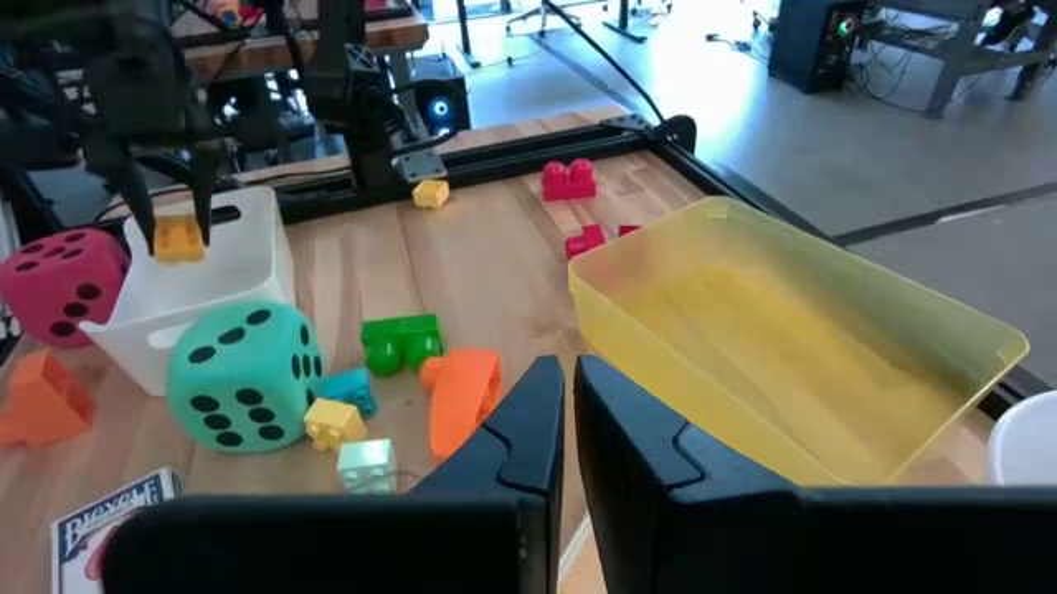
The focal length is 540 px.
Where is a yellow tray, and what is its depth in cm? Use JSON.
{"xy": [820, 360], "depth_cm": 41.8}
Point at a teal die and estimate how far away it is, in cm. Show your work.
Position in the image: (243, 362)
Edge pixels: (244, 304), (244, 451)
Size in pixels = 451 - 304 = 147 px
Physical size ~ 10.3 cm
Depth = focal length * physical size / size in pixels = 540 * 10.3 / 147 = 37.8 cm
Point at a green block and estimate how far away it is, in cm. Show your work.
Position in the image: (402, 340)
Edge pixels: (367, 349), (442, 338)
Size in pixels = sqrt((442 - 367)**2 + (349 - 338)**2) = 76 px
Physical size ~ 6.0 cm
Depth = focal length * physical size / size in pixels = 540 * 6.0 / 76 = 42.6 cm
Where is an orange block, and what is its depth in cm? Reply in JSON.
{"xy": [50, 411], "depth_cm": 38.9}
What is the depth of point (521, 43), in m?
4.26
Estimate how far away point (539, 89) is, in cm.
340.0
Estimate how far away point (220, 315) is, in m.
0.38
